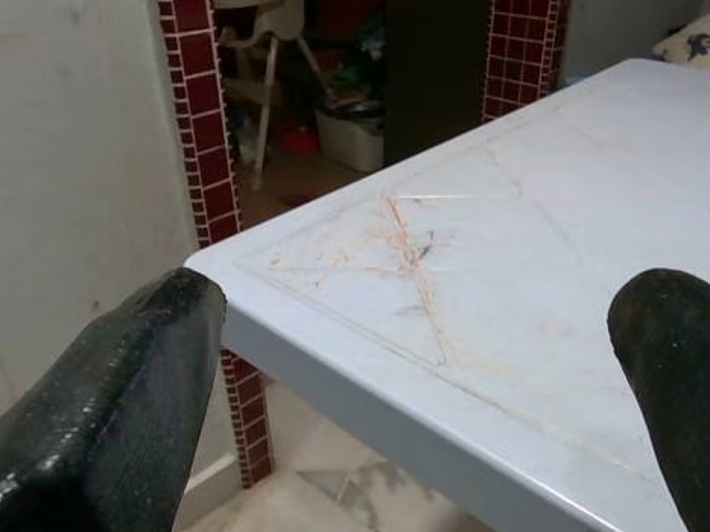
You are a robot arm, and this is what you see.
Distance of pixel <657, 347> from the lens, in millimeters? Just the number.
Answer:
88
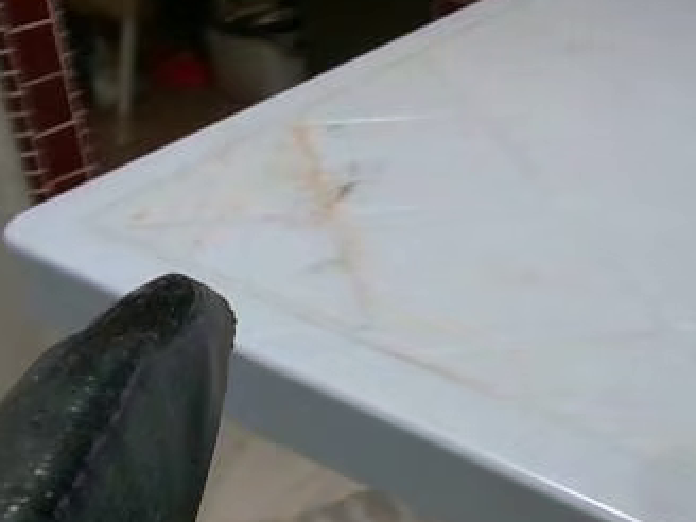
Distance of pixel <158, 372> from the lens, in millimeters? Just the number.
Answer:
80
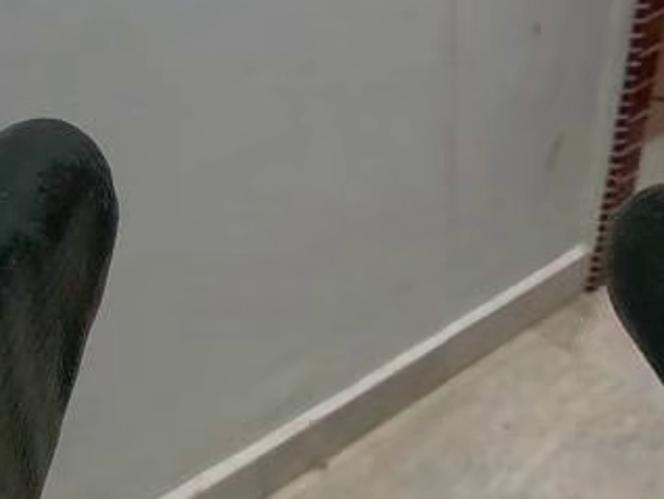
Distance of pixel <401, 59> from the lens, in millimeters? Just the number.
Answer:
849
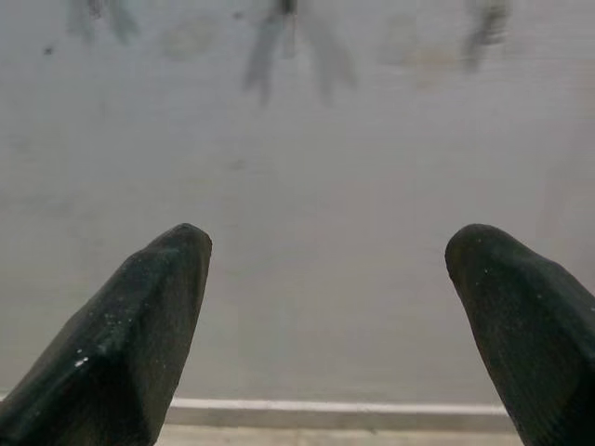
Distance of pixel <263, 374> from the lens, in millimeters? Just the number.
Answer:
802
